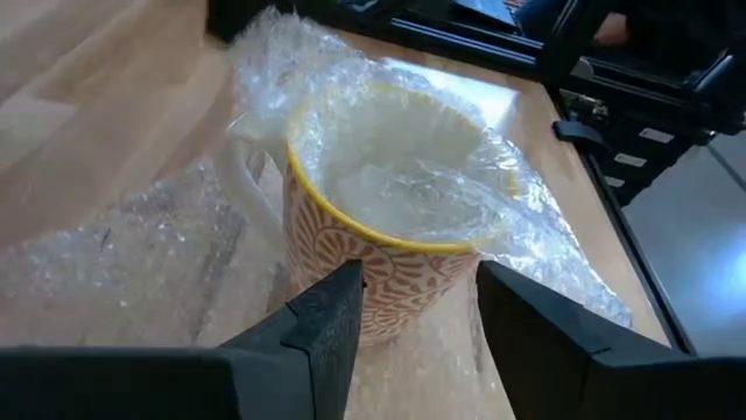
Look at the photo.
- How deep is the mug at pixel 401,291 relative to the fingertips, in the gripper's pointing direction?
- 2.6 centimeters
